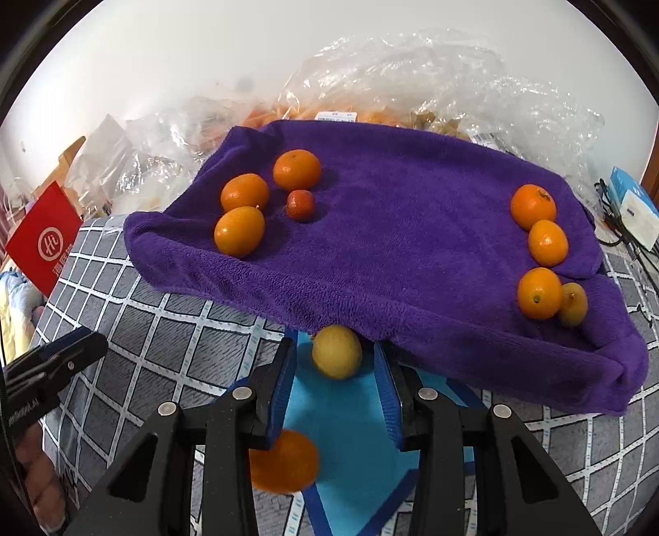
Q1. From this photo, how wide is the yellow fruit at (336, 356)? Use inches. Roughly is fine. Reply in plain English.
A1. Close to 1 inch.

